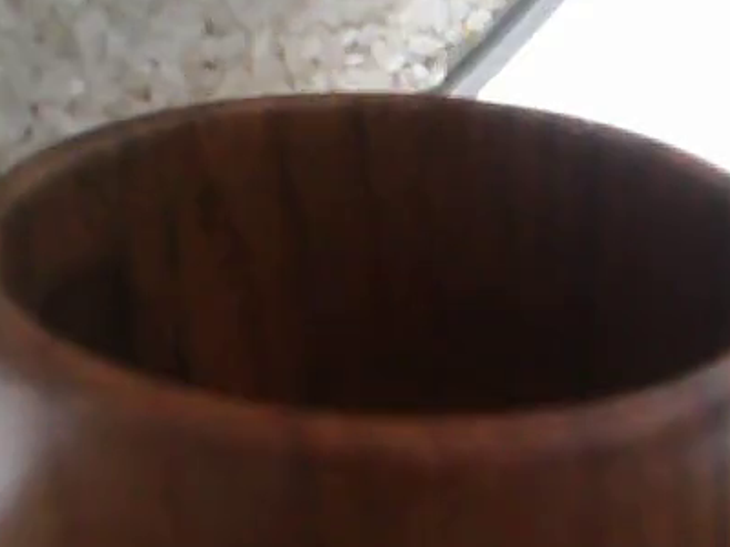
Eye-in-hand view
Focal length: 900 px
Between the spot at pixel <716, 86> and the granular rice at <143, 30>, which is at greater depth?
spot at pixel <716, 86>
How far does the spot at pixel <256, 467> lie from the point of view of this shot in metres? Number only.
0.056
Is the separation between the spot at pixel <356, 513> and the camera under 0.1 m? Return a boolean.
true
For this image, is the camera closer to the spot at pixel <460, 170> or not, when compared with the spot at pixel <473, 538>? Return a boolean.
false
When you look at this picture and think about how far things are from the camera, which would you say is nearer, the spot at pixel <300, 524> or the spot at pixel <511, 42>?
spot at pixel <300, 524>
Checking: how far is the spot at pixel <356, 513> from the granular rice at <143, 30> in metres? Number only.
0.069
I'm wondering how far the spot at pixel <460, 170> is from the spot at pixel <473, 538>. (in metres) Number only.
0.062
